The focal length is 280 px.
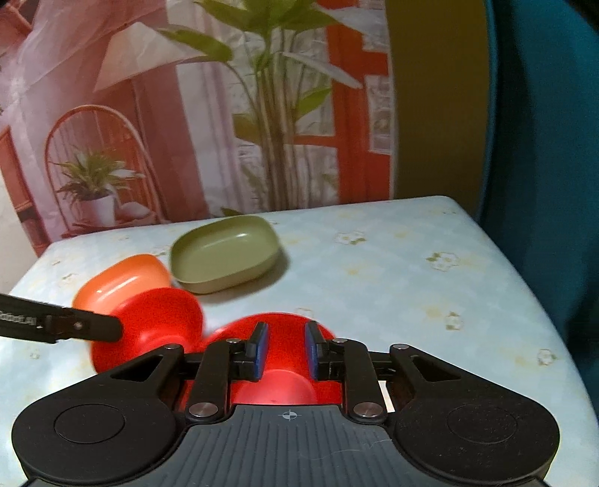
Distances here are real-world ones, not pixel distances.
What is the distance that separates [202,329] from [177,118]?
18.58 inches

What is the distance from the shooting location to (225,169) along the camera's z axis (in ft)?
1.81

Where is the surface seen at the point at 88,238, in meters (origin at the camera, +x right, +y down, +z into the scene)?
(-0.486, -0.057, 0.560)

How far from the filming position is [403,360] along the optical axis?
0.08 meters

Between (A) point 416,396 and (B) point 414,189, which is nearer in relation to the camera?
(A) point 416,396

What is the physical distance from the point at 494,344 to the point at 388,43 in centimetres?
48.7

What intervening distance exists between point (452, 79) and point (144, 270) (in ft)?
2.15

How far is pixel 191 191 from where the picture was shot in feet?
1.95

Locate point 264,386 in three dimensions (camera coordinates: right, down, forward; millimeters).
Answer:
(-19, 105, 220)

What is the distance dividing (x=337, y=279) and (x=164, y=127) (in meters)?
0.47

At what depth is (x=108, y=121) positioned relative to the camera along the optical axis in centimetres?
49.1

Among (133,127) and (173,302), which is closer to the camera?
(173,302)

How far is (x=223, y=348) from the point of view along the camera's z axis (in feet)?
0.29

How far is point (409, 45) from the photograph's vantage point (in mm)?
356

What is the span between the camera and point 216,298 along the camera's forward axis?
1.094ft

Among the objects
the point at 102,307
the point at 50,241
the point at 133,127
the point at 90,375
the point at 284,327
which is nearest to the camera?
the point at 284,327

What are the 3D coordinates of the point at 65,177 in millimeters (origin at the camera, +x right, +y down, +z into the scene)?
(-634, -239, 585)

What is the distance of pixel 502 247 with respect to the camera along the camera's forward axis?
355mm

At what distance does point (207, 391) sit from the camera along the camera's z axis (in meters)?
0.06

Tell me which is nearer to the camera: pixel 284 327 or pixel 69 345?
pixel 284 327

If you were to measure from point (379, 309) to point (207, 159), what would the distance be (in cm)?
45.5

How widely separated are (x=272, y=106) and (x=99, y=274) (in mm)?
414

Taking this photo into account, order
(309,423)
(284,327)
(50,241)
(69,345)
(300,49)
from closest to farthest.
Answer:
(309,423)
(284,327)
(69,345)
(300,49)
(50,241)
